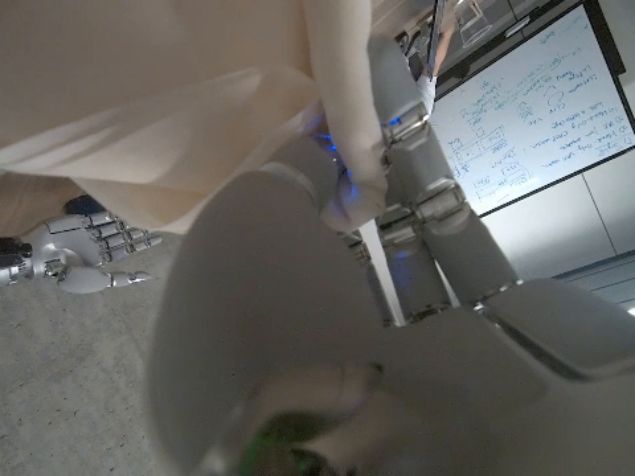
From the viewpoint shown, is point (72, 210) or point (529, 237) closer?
point (72, 210)

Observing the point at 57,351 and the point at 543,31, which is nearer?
the point at 57,351

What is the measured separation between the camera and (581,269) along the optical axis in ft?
7.01

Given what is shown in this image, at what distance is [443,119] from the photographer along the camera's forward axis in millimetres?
1989

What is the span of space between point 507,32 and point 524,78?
25.9 cm

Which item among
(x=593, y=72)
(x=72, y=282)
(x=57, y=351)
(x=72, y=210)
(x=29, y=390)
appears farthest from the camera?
(x=593, y=72)

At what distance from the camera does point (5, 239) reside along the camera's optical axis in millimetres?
348

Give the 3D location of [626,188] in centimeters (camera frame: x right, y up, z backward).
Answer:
(194.0, 28.1, -198.7)

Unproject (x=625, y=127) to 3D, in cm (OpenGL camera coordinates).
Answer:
(165.2, 54.2, -171.4)

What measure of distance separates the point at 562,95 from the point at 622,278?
109.1 cm

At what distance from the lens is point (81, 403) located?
0.77 m

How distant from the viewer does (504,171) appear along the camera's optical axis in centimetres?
194.2

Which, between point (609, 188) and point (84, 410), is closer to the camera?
point (84, 410)

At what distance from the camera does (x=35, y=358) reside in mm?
732

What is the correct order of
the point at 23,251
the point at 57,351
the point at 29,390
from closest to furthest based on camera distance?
the point at 23,251 < the point at 29,390 < the point at 57,351

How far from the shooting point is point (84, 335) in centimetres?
84.6

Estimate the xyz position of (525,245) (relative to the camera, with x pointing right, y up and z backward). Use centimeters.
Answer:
(151.2, -5.5, -223.5)

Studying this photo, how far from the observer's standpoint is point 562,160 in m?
1.84

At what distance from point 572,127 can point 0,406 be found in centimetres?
265.7

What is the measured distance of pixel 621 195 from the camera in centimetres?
200.5

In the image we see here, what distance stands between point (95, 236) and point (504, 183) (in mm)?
2174

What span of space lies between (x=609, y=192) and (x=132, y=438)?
282.9 centimetres

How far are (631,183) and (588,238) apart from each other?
0.37 m
